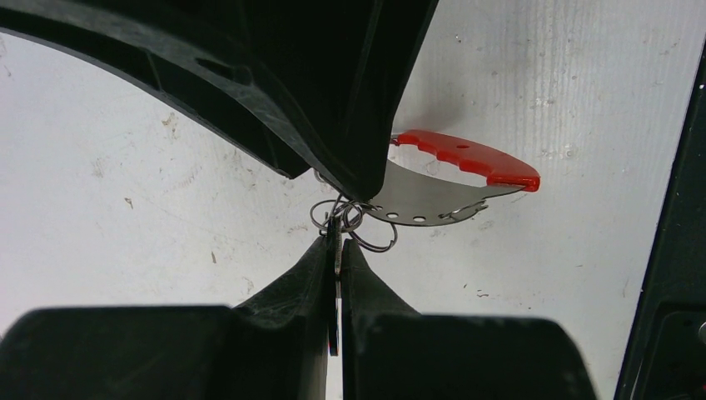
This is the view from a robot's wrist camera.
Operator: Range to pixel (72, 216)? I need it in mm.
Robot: About 351mm.
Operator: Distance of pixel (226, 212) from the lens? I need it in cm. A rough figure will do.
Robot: The camera is 31cm from pixel (226, 212).
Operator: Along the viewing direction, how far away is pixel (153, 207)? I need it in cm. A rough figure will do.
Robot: Estimated at 32cm.
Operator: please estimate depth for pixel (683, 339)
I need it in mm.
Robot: Maybe 260mm.
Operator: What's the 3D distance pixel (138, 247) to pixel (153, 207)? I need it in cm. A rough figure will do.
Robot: approx 5cm
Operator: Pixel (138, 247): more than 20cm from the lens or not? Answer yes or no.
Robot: yes
